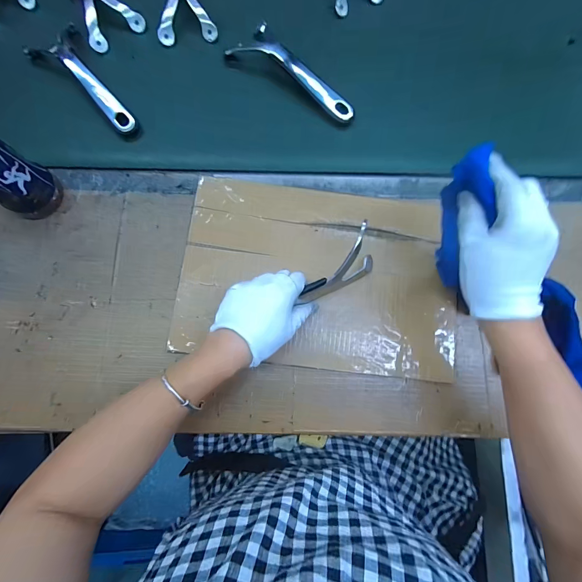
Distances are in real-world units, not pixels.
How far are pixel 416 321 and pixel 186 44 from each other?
54.9 cm

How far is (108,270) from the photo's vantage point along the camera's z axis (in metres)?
0.41

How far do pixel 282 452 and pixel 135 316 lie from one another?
10.48 inches

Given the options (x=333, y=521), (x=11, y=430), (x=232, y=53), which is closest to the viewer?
(x=333, y=521)

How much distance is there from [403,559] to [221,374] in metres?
0.20

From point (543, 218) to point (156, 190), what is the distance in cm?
44.4

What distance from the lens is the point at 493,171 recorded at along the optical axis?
0.27 m

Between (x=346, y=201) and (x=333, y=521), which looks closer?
(x=333, y=521)

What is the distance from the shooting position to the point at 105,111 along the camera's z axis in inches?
17.09

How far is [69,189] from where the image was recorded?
0.43 metres

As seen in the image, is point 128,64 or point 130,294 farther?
point 128,64

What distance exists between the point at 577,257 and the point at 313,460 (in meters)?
0.46

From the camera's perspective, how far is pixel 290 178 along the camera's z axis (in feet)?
1.44

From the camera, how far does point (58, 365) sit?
381 mm

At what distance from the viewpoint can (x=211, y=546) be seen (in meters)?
0.21

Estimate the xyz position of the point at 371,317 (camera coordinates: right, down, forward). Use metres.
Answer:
(0.106, 0.035, 0.405)

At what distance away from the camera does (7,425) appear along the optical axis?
379 mm

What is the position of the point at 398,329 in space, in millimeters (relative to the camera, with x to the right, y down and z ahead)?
(139, 50, 396)

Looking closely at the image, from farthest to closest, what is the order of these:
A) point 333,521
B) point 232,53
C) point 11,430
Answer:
1. point 232,53
2. point 11,430
3. point 333,521

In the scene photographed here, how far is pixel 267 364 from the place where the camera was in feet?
1.28

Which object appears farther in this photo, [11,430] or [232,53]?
[232,53]

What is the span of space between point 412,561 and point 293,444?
244 mm

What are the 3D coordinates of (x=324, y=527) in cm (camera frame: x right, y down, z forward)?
(2.5, 18.0, 23.3)
